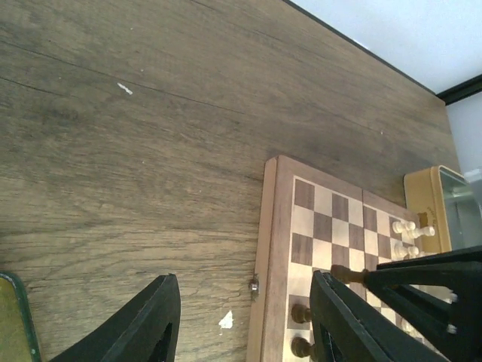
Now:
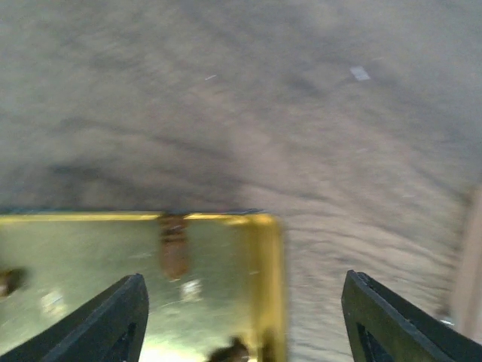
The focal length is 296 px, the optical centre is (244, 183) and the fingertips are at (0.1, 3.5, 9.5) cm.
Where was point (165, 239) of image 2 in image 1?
out of view
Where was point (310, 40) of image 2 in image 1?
[56, 65]
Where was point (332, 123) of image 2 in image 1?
[101, 144]
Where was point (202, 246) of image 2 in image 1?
out of view
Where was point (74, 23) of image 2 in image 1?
out of view
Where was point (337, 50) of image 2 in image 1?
[93, 70]
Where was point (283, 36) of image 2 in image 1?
[20, 67]
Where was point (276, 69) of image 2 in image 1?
[17, 104]
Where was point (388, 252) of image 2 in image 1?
[189, 248]
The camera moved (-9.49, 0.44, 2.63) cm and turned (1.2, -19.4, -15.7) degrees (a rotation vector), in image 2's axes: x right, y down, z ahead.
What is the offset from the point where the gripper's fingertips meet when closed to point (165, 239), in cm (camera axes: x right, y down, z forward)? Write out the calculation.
Same point in image 1: out of view, so can't triangulate
Depth ~ 18.9 cm
Right of the camera = (x - centre x) * depth / focal length = (165 - 244) * 18.9 / 296 = -5.0 cm
Down from the camera = (y - centre y) * depth / focal length = (239 - 183) * 18.9 / 296 = 3.6 cm
From the fingertips = (right, down, depth) - fingertips = (-5.0, 3.6, 18.9) - (0.1, 3.5, 9.5) = (-5.1, 0.1, 9.4) cm
If I closed now, would that point be between the fingertips? no
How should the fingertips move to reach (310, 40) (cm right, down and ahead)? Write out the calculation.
Same point in image 1: (56, 65)
Lens distortion: small
Without the rotation = (56, 65) rotated by (-1.2, 19.4, 15.7) degrees = (207, 58)
Parallax in x = 207 - 310 = -103 px
Pixels from centre = 207 - 244 = -37 px
Depth = (focal length * move right - pixels from centre * move ahead) / parallax = (296 * (-9.49) - (-37) * 2.63) / (-103) = (-2809.04 - (-97.31)) / (-103) = -2711.73 / (-103) = 26.3 cm
Right of the camera ~ 6.0 cm
Down from the camera ~ -12.8 cm
From the fingertips = (right, down, depth) - fingertips = (6.0, -12.8, 26.3) - (0.1, 3.5, 9.5) = (5.9, -16.3, 16.8) cm
If I closed now, would that point be between the fingertips? no
